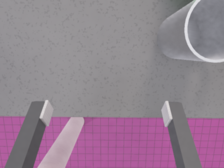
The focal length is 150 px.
Question: Is the distance from the camera to point x=133, y=76 smaller than the distance from the camera to point x=184, y=11? Write 1 for yes and 0 for no.
Answer: 0

Question: how far apart the mug at x=208, y=31 and point x=16, y=23
Reply in plain English.
Answer: Best guess: 320 mm.

Question: Has the mug at x=208, y=31 got more than 300 mm of space between it and the camera? Write 1 for yes and 0 for no.
Answer: 0

Question: What's the depth of point x=17, y=58 in this frame? Reply in plain English.
Answer: About 280 mm.

Question: Could you estimate how much farther point x=37, y=22 is from the camera than point x=172, y=18? Reply in plain English.
Answer: 56 mm more distance.

Question: Range to point x=16, y=23? Reply in plain English.
Answer: Looks like 269 mm.

Question: Let me know the depth of point x=218, y=25. Reply in plain English.
Answer: I'd estimate 214 mm.

